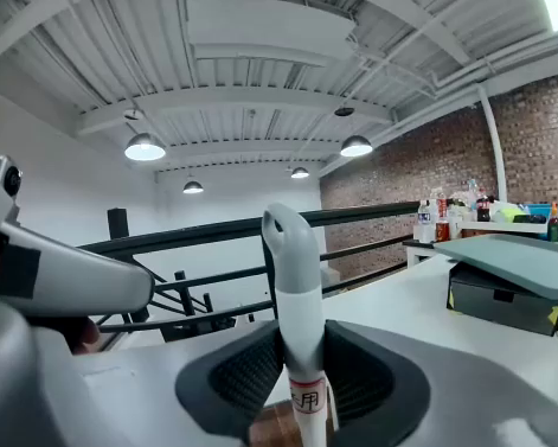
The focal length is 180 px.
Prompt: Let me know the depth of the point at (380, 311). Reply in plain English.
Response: Somewhere near 0.29 m.

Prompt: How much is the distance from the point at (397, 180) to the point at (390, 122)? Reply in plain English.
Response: Roughly 1.22 m in a straight line.

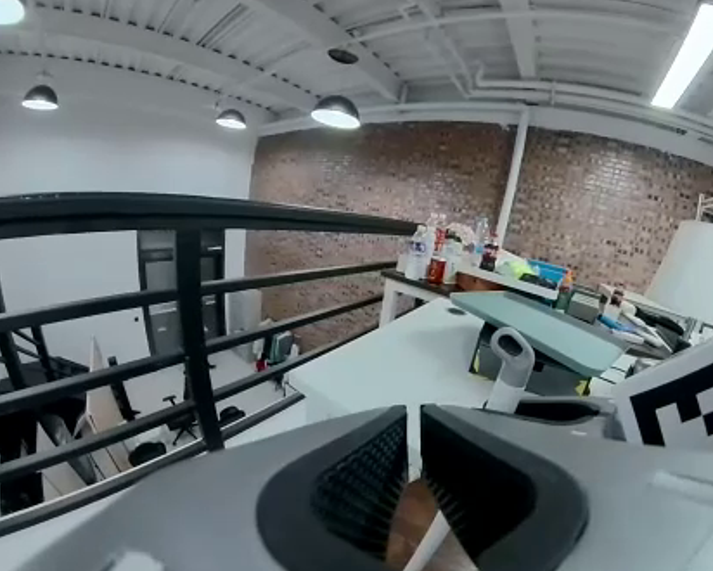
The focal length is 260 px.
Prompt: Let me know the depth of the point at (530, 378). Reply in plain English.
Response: Somewhere near 0.36 m.

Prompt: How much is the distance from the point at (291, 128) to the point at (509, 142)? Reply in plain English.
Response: Roughly 4.01 m in a straight line.

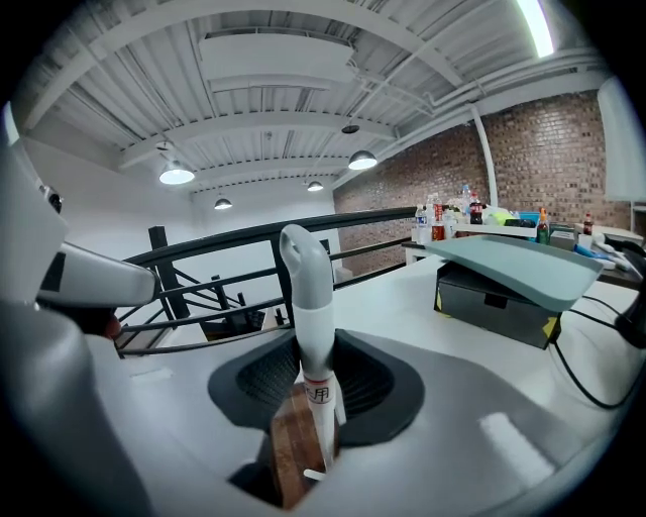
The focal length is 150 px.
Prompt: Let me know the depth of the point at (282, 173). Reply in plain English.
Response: Somewhere near 4.88 m.

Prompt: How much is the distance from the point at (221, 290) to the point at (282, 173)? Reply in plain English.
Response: Roughly 4.21 m in a straight line.

